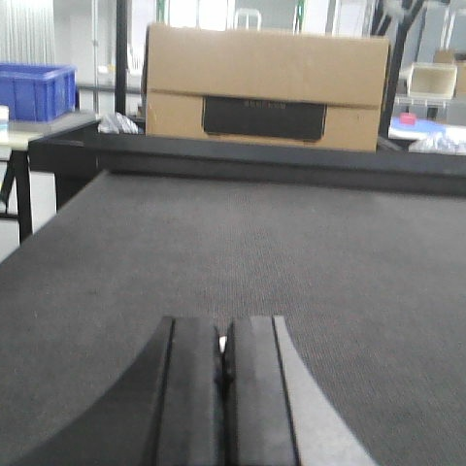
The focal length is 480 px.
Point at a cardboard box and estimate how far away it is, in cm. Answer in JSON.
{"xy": [246, 86], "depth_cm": 91.1}
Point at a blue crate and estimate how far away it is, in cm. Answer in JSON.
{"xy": [36, 91], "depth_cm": 142.4}
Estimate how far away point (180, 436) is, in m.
0.072
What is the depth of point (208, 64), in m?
0.904
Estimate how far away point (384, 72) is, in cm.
96.0
